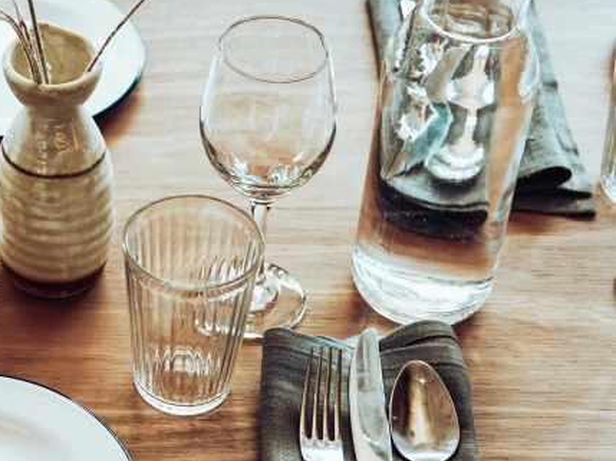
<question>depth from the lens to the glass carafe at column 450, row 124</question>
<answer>126 cm</answer>
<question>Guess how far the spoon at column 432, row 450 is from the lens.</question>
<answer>119 cm</answer>
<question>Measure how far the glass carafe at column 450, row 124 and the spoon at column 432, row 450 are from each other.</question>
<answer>23 cm</answer>
